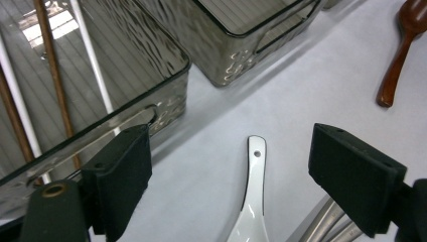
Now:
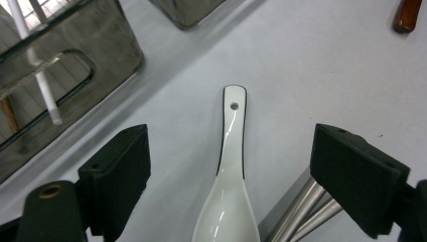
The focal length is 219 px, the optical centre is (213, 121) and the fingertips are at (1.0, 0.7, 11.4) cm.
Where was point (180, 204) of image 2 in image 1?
[208, 234]
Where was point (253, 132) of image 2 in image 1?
[270, 176]
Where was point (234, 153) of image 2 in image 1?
[256, 192]
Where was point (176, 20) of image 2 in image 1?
[213, 80]
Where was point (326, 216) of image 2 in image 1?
out of view
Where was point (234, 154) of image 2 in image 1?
[257, 193]
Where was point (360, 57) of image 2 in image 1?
[353, 123]
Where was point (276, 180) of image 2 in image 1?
[288, 218]
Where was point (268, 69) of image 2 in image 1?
[282, 125]
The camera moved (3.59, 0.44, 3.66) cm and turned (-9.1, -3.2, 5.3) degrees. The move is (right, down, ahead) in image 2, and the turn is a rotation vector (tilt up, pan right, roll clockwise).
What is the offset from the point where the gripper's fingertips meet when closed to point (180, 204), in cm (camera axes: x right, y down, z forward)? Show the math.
In image 1: (208, 234)
Lens distortion: small
With the camera's turn undone = (208, 234) rotated by (9.1, 3.2, -5.3) degrees = (228, 193)
Parallax in x = 228 - 180 = 48 px
Pixels from centre = 228 - 213 = 15 px
Depth = (focal length * move right - pixels from centre * move ahead) / parallax = (219 * 3.59 - 15 * 3.66) / 48 = (786.21 - 54.9) / 48 = 731.31 / 48 = 15.2 cm
Right of the camera = (x - centre x) * depth / focal length = (180 - 213) * 15.2 / 219 = -2.3 cm
Down from the camera = (y - centre y) * depth / focal length = (204 - 121) * 15.2 / 219 = 5.8 cm
From the fingertips = (right, down, depth) - fingertips = (-2.3, 5.8, 15.2) - (1.0, 0.7, 11.4) = (-3.3, 5.1, 3.8) cm
Would the fingertips close on that exact spot? no
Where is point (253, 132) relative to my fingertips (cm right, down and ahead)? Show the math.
In image 1: (270, 176)
Lens distortion: small
With the camera's turn undone = (270, 176) rotated by (9.1, 3.2, -5.3) degrees = (285, 135)
Parallax in x = 285 - 253 = 32 px
Pixels from centre = 285 - 213 = 72 px
Depth = (focal length * move right - pixels from centre * move ahead) / parallax = (219 * 3.59 - 72 * 3.66) / 32 = (786.21 - 263.52) / 32 = 522.69 / 32 = 16.3 cm
Right of the camera = (x - centre x) * depth / focal length = (253 - 213) * 16.3 / 219 = 3.0 cm
Down from the camera = (y - centre y) * depth / focal length = (132 - 121) * 16.3 / 219 = 0.8 cm
From the fingertips = (right, down, depth) - fingertips = (3.0, 0.8, 16.3) - (1.0, 0.7, 11.4) = (2.0, 0.1, 4.9) cm
Would the fingertips close on that exact spot? no
